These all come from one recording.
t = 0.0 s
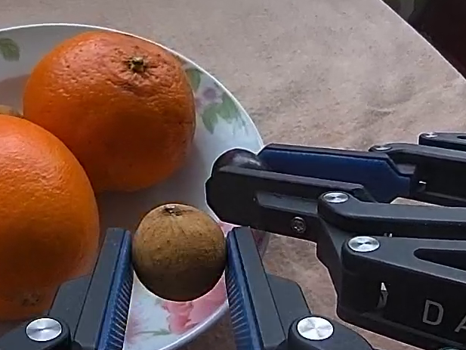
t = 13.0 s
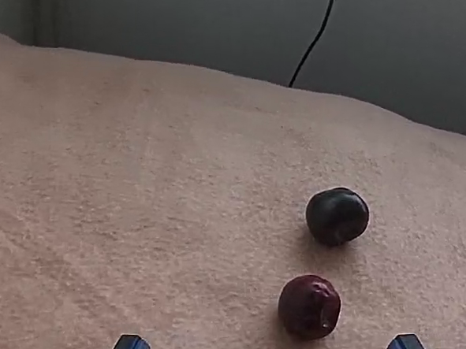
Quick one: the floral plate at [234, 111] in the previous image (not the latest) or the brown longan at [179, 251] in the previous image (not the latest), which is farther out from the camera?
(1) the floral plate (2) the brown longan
1

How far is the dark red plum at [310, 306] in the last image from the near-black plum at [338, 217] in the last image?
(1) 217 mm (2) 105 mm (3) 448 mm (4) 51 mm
4

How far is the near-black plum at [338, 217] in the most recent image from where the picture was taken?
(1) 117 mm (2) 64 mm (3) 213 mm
3

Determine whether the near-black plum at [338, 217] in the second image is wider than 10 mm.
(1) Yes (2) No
1

